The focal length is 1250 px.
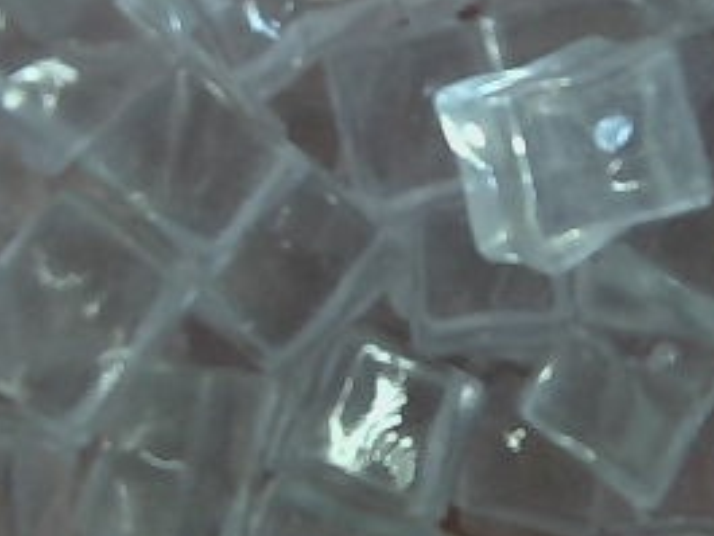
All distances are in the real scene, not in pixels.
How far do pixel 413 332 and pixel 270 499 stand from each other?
0.088 feet

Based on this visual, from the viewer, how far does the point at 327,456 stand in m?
0.158

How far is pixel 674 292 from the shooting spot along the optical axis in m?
0.152

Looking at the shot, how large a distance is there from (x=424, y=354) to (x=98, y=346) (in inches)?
1.56

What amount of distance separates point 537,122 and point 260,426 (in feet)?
0.166

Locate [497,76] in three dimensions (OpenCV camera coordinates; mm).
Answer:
(17, -23, 148)

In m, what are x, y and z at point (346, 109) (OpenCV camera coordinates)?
(-0.001, -0.019, 0.152)

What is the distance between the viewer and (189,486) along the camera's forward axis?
0.157 meters

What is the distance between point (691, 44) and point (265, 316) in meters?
0.063

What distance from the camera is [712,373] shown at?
0.504ft

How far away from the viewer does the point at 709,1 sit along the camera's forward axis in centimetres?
14.9

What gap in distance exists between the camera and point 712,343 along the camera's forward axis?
15.3 centimetres

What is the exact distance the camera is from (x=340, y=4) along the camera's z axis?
0.485 feet

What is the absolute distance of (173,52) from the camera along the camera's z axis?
0.486 feet

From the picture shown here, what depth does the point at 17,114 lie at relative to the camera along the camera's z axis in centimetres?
14.7

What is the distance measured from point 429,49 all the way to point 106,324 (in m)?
0.051

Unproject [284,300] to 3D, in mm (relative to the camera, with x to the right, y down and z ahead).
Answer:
(-9, 4, 155)

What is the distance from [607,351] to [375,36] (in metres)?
0.048
